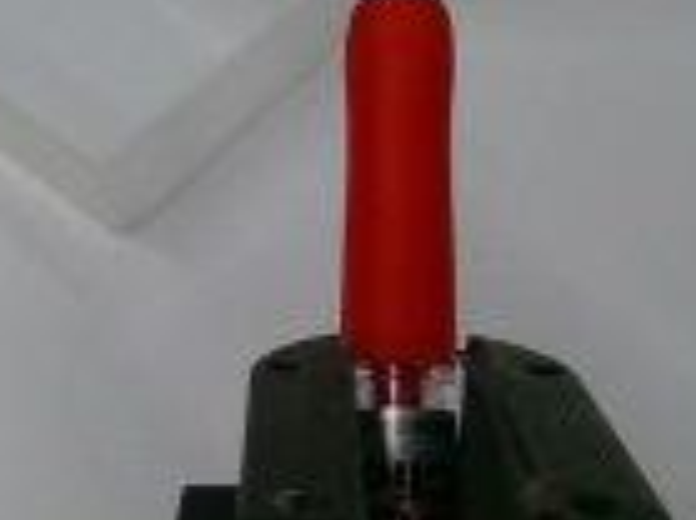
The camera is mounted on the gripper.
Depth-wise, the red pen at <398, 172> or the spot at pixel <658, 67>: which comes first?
red pen at <398, 172>
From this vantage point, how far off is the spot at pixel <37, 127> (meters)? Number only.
0.206
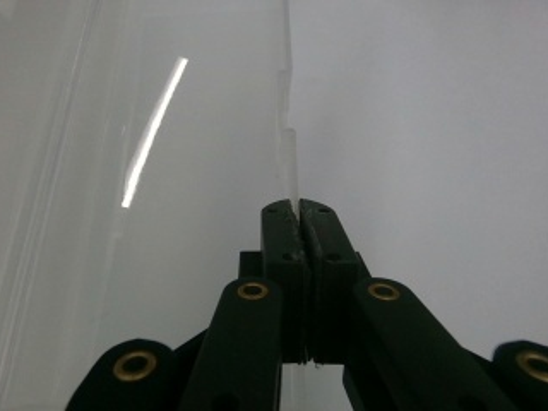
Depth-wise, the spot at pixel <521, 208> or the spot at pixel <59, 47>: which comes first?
spot at pixel <521, 208>
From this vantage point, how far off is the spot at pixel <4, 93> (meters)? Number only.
0.237
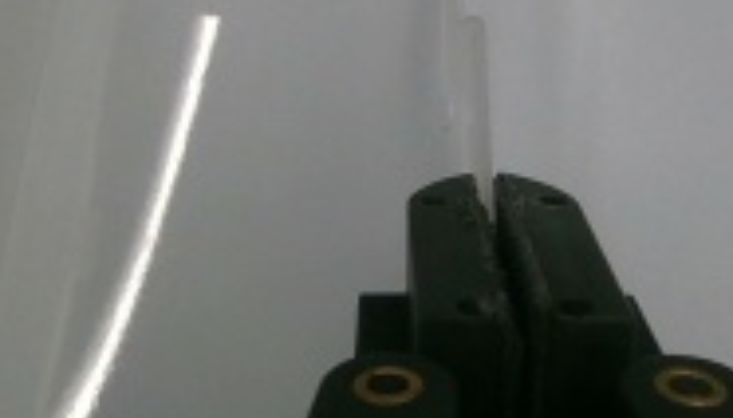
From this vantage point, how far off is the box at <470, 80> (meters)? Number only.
0.145
